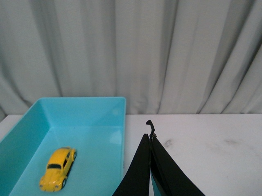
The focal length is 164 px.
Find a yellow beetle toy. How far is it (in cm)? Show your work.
Pixel: (58, 169)
Edge pixels: (47, 164), (67, 173)
Apparent span = sqrt((67 - 47)**2 + (173 - 164)**2) = 22 px
Physical span ~ 4.6 cm
Depth = focal length * physical span / apparent span = 164 * 4.6 / 22 = 34.3 cm
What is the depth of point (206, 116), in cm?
55.5
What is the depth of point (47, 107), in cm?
46.0
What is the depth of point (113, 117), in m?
0.477
